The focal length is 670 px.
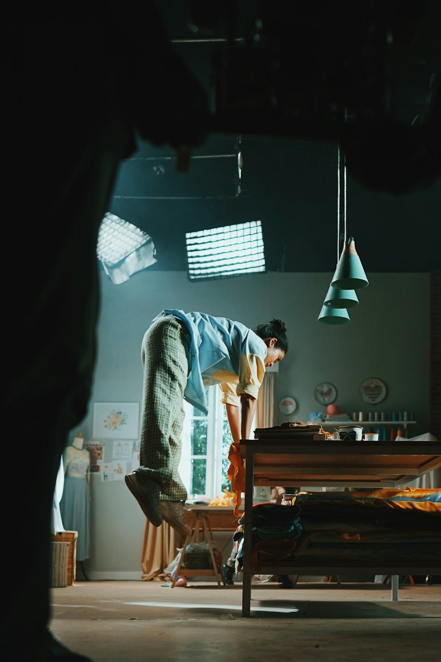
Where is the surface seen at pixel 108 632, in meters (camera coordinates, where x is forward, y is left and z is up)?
(2.06, 0.35, -0.93)

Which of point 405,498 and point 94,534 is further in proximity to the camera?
point 94,534

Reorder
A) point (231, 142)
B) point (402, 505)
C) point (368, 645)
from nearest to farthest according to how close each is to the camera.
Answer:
point (368, 645) → point (402, 505) → point (231, 142)

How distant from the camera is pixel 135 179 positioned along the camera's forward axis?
7.36 m

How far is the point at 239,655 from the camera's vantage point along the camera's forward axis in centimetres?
165

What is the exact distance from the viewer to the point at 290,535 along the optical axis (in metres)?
2.67

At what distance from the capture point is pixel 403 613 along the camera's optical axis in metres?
2.85

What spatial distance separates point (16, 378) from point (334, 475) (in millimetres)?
2968

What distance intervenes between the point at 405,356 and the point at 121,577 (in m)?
4.52

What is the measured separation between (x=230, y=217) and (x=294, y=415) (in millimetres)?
2635

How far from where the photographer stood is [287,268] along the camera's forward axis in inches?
347

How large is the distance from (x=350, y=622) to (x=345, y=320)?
2859 millimetres

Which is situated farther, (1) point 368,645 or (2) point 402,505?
(2) point 402,505

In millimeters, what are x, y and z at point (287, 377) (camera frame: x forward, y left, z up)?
(8617, -863, -595)

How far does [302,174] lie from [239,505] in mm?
4267

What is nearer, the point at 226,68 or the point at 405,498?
the point at 226,68

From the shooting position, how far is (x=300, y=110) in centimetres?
110

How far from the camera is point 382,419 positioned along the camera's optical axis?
8312mm

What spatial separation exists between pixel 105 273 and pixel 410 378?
4241 millimetres

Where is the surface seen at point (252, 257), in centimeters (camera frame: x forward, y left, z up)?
(857, -40, 95)

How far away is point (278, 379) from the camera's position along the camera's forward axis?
28.2 feet

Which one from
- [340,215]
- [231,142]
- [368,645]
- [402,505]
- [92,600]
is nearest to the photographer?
[368,645]

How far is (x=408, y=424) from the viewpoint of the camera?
334 inches
